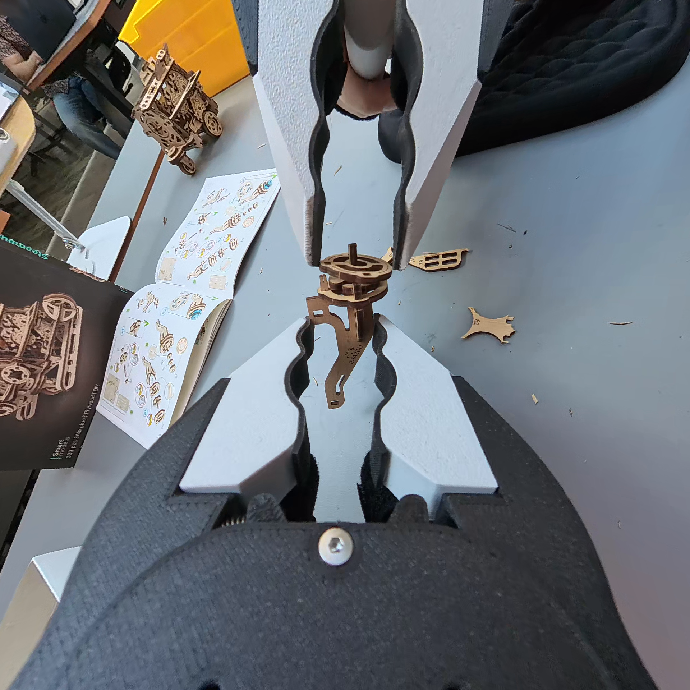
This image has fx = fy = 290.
Determine the distance from the point at (124, 123) to the point at (20, 593). Measure in metres. 2.856 metres
Estimate depth: the point at (1, 410). Measure in metres. 0.254 metres
Could you estimate how far the point at (239, 495) is from the camera in metres? 0.063 metres
